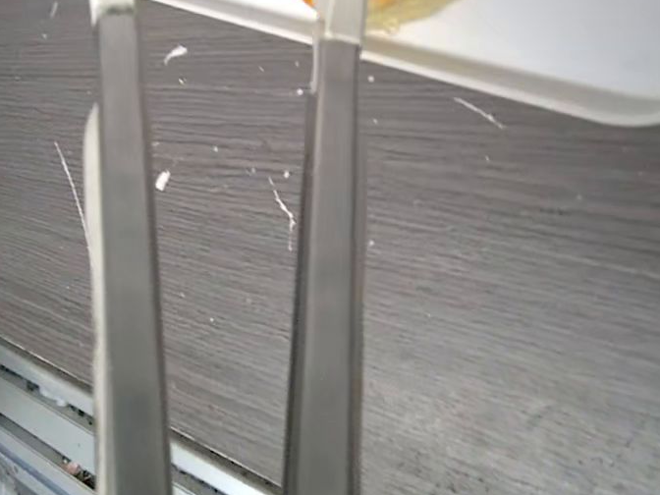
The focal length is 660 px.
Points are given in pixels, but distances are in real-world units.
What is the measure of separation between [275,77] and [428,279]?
107 millimetres

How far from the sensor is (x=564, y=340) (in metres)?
0.232

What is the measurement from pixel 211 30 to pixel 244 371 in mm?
152

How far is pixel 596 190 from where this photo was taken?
8.85 inches

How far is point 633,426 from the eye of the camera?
223 mm

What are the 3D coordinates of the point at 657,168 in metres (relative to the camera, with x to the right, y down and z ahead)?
(0.096, -0.023, 0.216)

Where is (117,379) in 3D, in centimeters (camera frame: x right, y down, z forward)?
(-2.7, 1.5, 7.9)

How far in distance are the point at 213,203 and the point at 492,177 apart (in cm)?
13.2

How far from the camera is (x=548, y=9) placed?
22.7 centimetres

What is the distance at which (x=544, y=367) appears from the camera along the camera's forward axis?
23.6 cm

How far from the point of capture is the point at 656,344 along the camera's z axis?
0.219 metres

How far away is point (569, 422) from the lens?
233 millimetres

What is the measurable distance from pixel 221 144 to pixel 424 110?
102 millimetres

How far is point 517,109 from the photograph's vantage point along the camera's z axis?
0.773 feet

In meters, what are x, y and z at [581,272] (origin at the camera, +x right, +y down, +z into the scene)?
(0.078, 0.007, 0.228)

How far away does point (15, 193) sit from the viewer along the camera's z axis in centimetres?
40.0
